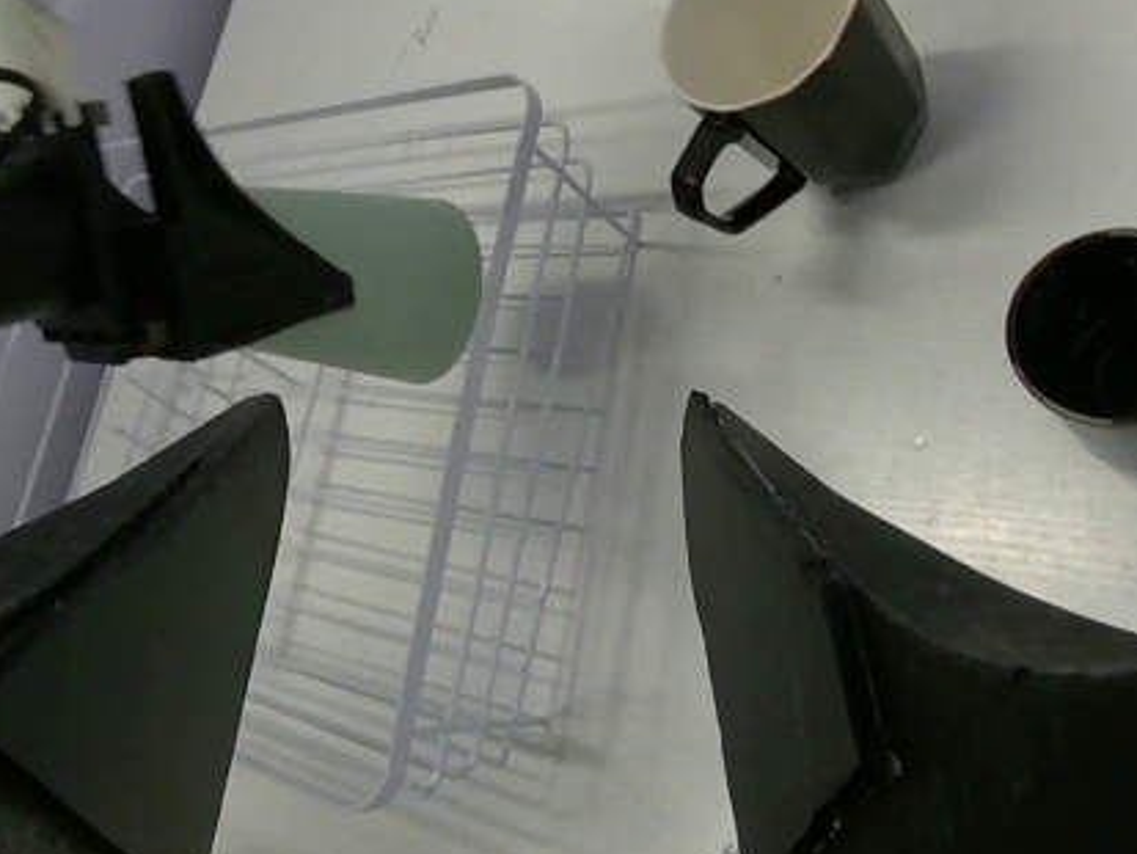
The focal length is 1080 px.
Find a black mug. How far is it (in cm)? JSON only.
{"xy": [799, 70], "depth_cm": 39.9}
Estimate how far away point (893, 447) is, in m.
0.435
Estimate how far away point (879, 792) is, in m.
0.067
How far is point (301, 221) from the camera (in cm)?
44.1
